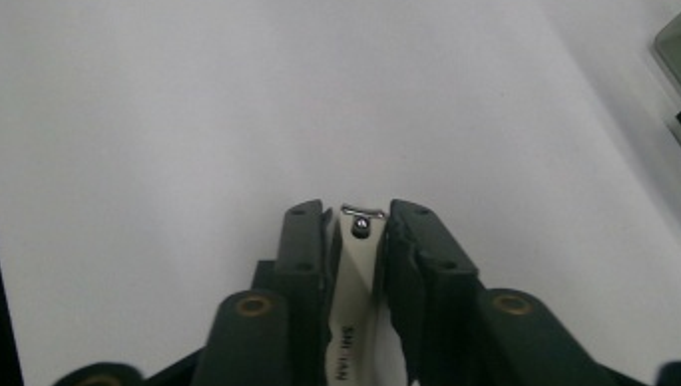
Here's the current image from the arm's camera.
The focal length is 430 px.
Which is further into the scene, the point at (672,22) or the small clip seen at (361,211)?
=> point at (672,22)
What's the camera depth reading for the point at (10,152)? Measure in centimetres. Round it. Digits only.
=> 12
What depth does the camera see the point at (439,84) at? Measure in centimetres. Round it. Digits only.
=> 13
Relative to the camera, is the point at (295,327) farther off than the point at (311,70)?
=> No
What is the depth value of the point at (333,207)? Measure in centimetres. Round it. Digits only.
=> 12
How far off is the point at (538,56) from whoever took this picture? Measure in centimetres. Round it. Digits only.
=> 13
